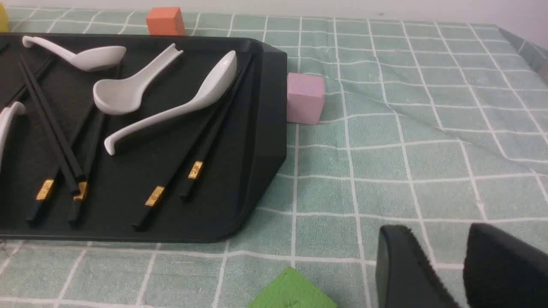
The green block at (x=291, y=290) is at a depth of 0.233 metres.
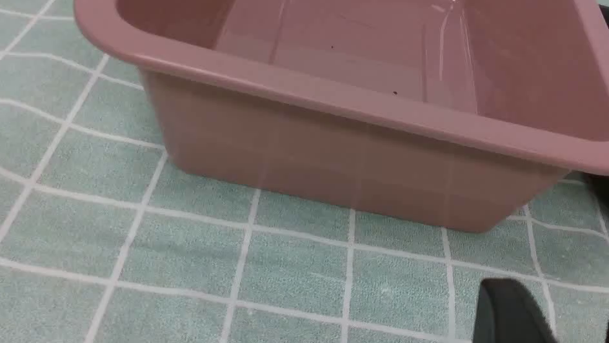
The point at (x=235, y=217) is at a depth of 0.266 metres.
